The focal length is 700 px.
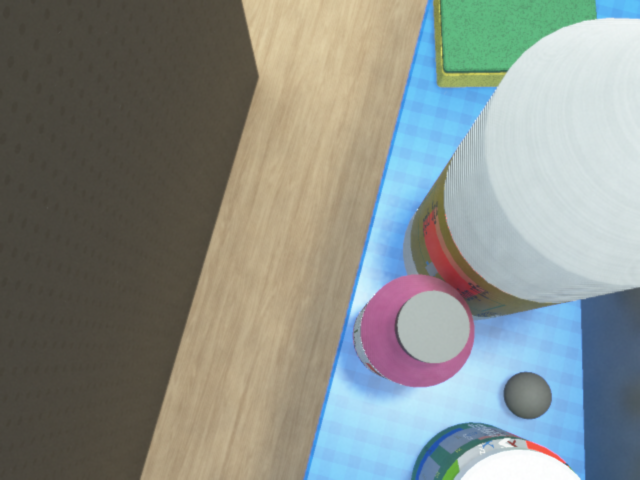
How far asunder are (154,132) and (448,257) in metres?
0.583

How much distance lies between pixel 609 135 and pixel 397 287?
0.162 metres

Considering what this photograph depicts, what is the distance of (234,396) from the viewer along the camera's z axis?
1.281m

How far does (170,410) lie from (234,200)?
15.92 inches

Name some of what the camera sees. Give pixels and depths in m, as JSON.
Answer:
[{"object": "bottle", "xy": [416, 331], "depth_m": 0.293}]

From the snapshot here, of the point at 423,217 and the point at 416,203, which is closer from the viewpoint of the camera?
the point at 423,217

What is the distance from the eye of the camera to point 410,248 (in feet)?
1.364

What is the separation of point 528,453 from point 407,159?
0.208m

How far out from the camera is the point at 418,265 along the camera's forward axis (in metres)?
0.400

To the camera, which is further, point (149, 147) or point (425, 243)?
point (149, 147)

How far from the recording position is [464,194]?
261 millimetres

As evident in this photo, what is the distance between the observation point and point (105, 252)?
30.28 inches

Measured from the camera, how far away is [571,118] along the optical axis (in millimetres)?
194

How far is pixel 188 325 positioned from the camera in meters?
1.302

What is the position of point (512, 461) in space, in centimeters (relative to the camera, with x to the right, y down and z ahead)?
(8.9, 10.3, 32.6)

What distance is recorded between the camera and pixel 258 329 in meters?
1.300

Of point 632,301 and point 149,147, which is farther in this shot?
point 149,147

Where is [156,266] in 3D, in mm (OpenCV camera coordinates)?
(-230, 37, 992)
